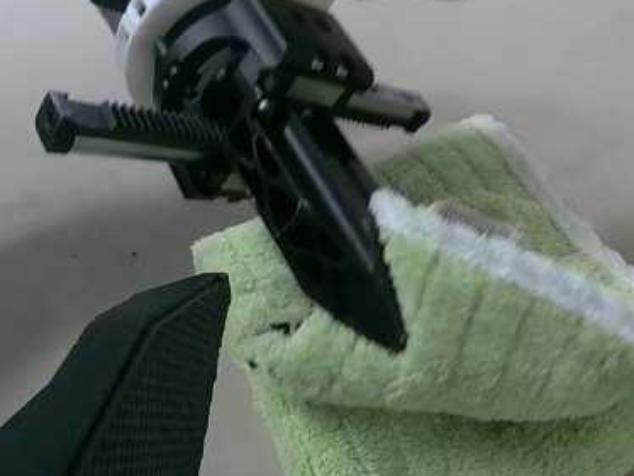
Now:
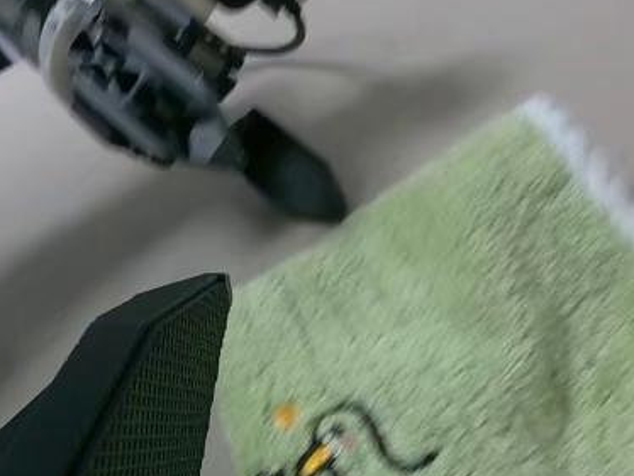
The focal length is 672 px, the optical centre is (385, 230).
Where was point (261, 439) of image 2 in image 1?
[227, 376]
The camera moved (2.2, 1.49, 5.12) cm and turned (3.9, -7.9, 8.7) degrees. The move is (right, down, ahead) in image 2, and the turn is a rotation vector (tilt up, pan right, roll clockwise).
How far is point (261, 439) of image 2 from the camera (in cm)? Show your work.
Match in image 1: (227, 376)
Lens distortion: small
With the camera's turn undone = (227, 376) rotated by (-3.9, 7.9, -8.7) degrees = (347, 436)
Shift in x = 347 - 261 = 86 px
Pixels from centre = 347 - 385 = -38 px
Depth = (focal length · move right - pixels from centre · move ahead) / shift = (672 · 2.2 - (-38) · 5.12) / 86 = (1478.4 - (-194.56)) / 86 = 1672.96 / 86 = 19.5 cm
